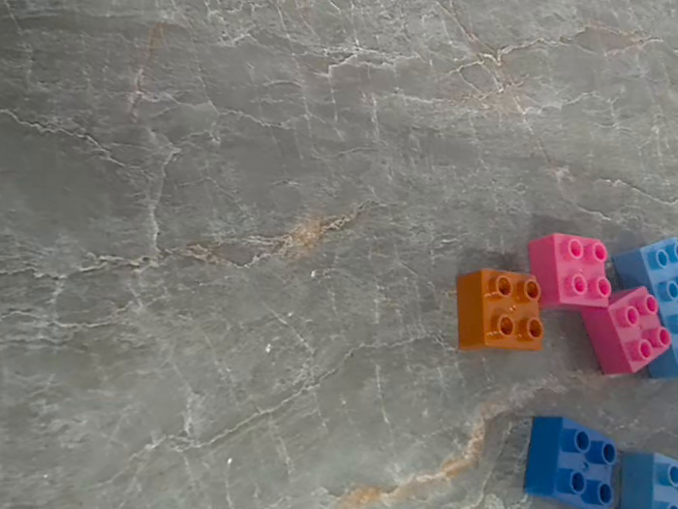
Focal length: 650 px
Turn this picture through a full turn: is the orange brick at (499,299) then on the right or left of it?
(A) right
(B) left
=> (A)
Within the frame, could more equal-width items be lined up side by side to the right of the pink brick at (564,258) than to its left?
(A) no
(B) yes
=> (A)
